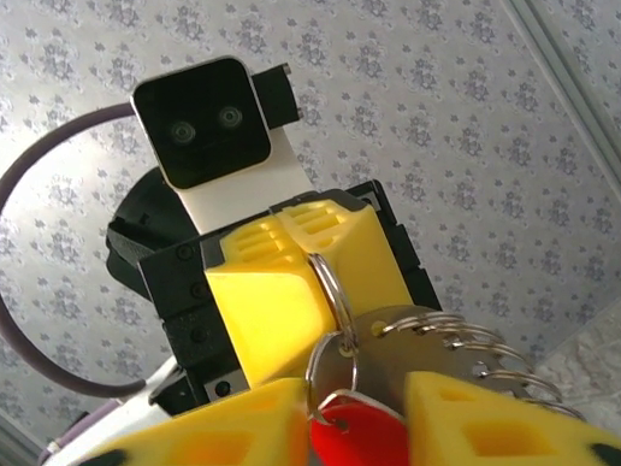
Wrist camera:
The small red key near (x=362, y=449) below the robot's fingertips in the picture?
Yes.

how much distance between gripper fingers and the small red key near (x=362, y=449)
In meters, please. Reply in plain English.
Measured from the fingertips, the small red key near (x=362, y=449) is 0.010 meters away.

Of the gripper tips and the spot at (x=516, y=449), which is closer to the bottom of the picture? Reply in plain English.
The spot at (x=516, y=449) is closer to the bottom edge than the gripper tips.

